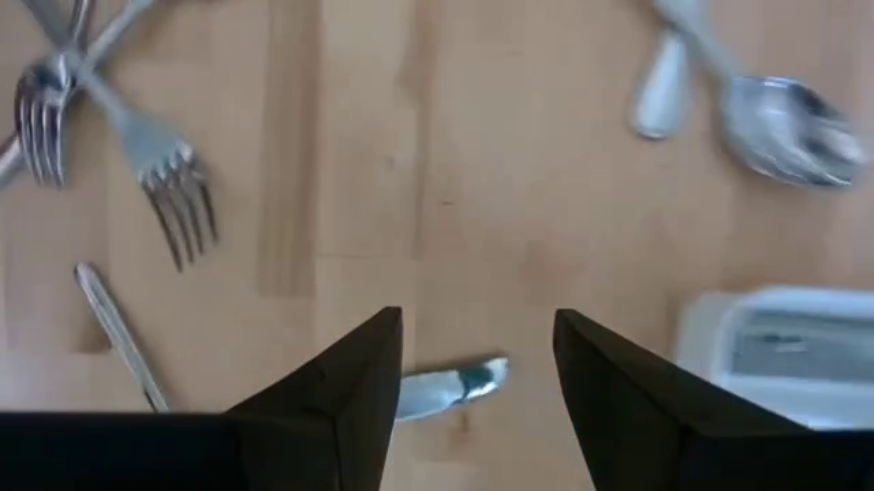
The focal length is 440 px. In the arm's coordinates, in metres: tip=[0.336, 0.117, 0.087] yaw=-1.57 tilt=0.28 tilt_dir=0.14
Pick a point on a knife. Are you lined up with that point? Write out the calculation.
Knife: at (451, 386)
Spot straight below the gripper: (470, 271)
Error right in the picture ≈ -0.008 m
Error up in the picture ≈ -0.053 m
Picture right, in the arm's axes = (cos(yaw), sin(yaw)) = (cos(-1.57), sin(-1.57)) = (0.001, -1.000)
Picture up, in the arm's axes = (-sin(yaw), cos(yaw)) = (1.000, 0.001)
Move = error right × picture right + error up × picture up = -0.008 × (0.001, -1.000) + (-0.053) × (1.000, 0.001) = (-0.053, 0.008) m
New position = tip + move = (0.336, 0.117) + (-0.053, 0.008) = (0.283, 0.125) m
Length of the move = √((-0.053)² + 0.008²) = 0.054 m
Lined up (within 0.02 m)? 0.054 ≥ 0.02, so no
